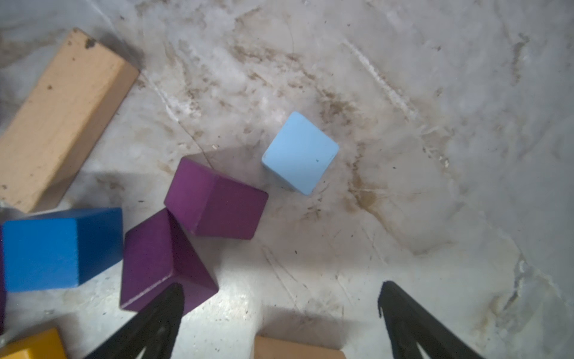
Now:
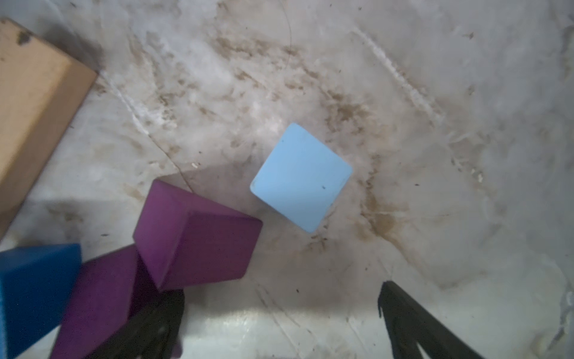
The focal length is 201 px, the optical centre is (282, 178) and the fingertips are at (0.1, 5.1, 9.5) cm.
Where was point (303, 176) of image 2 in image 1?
[301, 152]
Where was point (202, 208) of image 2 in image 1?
[224, 176]
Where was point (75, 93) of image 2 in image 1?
[123, 86]
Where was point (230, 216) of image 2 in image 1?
[244, 185]
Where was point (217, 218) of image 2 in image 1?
[235, 184]
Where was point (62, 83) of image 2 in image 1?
[116, 79]
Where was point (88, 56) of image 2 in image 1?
[133, 58]
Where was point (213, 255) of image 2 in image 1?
[230, 214]
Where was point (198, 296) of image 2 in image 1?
[215, 254]
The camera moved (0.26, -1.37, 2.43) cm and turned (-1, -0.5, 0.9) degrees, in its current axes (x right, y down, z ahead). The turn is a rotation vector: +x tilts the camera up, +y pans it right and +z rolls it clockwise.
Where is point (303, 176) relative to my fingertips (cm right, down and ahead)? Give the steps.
Same point in image 1: (301, 152)
Lens distortion: small
Without the rotation = (301, 152) rotated by (1, 0.5, -0.9) degrees = (302, 148)
Shift in y = 148 - 176 = -28 px
Pixels from centre = 148 - 178 = -30 px
Depth = (focal length * move down - pixels from centre * move ahead) / shift = (201 * (-1.37) - (-30) * 2.43) / (-28) = (-275.37 - (-72.9)) / (-28) = -202.47 / (-28) = 7.2 cm
Right of the camera = (x - centre x) * depth / focal length = (303 - 282) * 7.2 / 201 = 0.8 cm
Down from the camera = (y - centre y) * depth / focal length = (176 - 178) * 7.2 / 201 = -0.1 cm
From the fingertips = (right, down, depth) - fingertips = (0.8, -0.1, 7.2) - (0.1, 5.1, 9.5) = (0.7, -5.2, -2.3) cm
Would closing now pinch that exact spot? no
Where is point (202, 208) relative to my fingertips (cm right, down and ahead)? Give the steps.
Same point in image 1: (224, 176)
Lens distortion: small
Without the rotation = (224, 176) rotated by (1, 0.5, -0.9) degrees = (226, 173)
Shift in y = 173 - 208 = -35 px
Pixels from centre = 173 - 178 = -5 px
Depth = (focal length * move down - pixels from centre * move ahead) / shift = (201 * (-1.37) - (-5) * 2.43) / (-35) = (-275.37 - (-12.15)) / (-35) = -263.22 / (-35) = 7.5 cm
Right of the camera = (x - centre x) * depth / focal length = (202 - 282) * 7.5 / 201 = -3.0 cm
Down from the camera = (y - centre y) * depth / focal length = (208 - 178) * 7.5 / 201 = 1.1 cm
From the fingertips = (right, down, depth) - fingertips = (-3.0, 1.1, 7.5) - (0.1, 5.1, 9.5) = (-3.1, -4.0, -2.0) cm
Would closing now pinch that exact spot? no
